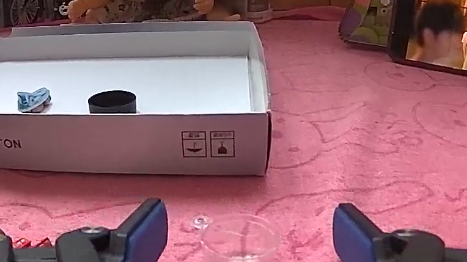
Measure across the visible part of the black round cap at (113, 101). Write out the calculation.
Physical size ≈ 3.4 cm
Edge pixels: (88, 101), (136, 101)
Size in pixels = 136 − 88 = 48 px
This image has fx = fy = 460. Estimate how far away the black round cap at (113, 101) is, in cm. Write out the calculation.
Depth = focal length × physical size / size in pixels = 460 × 3.4 / 48 = 32.6 cm
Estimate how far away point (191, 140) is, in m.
0.224
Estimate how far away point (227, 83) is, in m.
0.365
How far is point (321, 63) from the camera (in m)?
0.424
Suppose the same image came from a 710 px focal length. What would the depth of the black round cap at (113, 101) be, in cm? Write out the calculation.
Depth = focal length × physical size / size in pixels = 710 × 3.4 / 48 = 50.3 cm
